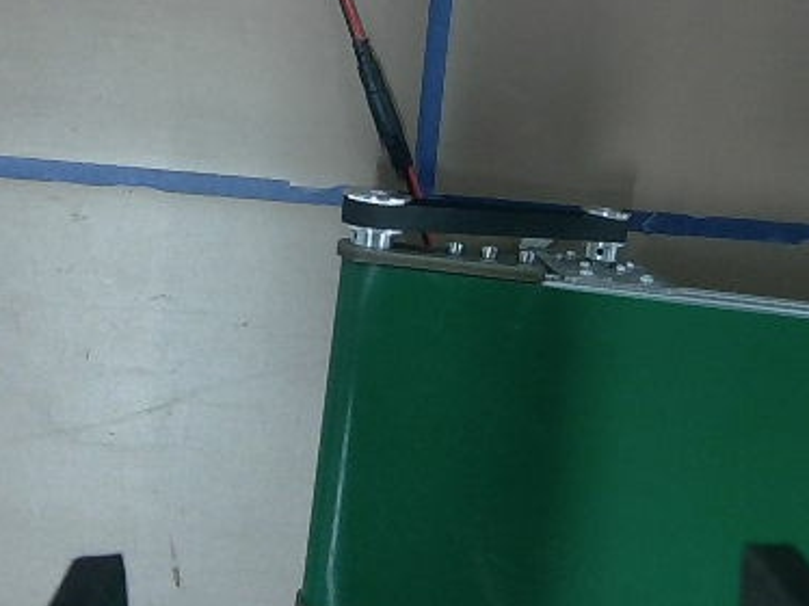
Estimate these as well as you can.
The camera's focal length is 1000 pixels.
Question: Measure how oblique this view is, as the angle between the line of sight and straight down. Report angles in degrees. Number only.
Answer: 14

